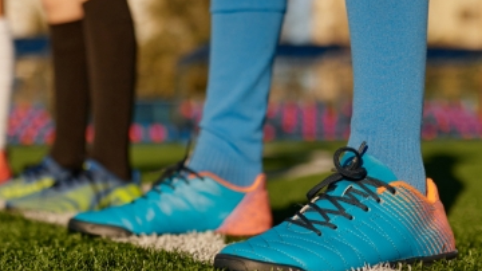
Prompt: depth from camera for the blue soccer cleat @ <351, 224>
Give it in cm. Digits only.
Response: 97

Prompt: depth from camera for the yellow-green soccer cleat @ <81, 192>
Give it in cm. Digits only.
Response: 142

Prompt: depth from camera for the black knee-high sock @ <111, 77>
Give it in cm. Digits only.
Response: 149

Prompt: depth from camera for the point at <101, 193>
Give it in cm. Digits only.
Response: 143

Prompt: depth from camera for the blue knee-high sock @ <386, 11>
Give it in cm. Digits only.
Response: 103

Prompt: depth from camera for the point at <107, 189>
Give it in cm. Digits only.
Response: 143

